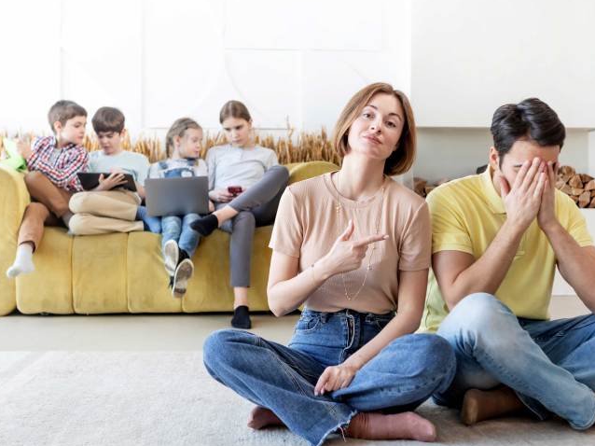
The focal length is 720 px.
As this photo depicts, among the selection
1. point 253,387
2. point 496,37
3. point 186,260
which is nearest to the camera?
point 253,387

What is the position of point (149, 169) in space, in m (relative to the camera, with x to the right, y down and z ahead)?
(-0.86, -0.31, 4.23)

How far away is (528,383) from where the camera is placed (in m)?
1.60

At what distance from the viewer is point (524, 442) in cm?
160

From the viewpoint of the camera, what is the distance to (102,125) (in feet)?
13.8

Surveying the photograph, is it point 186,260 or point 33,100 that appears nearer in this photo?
point 186,260

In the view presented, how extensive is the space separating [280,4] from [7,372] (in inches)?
129

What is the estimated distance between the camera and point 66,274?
3562 millimetres

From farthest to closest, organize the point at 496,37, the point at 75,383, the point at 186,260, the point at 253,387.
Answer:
1. the point at 496,37
2. the point at 186,260
3. the point at 75,383
4. the point at 253,387

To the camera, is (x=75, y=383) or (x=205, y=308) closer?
(x=75, y=383)

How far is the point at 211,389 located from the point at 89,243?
5.50 feet

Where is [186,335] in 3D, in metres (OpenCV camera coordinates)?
(-0.48, 0.48, 3.13)

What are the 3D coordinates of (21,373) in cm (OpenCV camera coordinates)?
(-88, 48, 233)

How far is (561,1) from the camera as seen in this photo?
15.3 ft

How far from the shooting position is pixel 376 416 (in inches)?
64.5

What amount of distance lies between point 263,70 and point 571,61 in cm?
204

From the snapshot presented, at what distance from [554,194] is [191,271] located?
1.99 metres

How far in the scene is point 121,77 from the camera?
15.6 feet

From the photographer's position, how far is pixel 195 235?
349 centimetres

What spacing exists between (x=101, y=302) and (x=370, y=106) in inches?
87.8

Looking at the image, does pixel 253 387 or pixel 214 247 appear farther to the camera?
pixel 214 247

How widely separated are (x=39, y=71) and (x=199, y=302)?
84.5 inches

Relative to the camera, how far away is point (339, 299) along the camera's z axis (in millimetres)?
1760
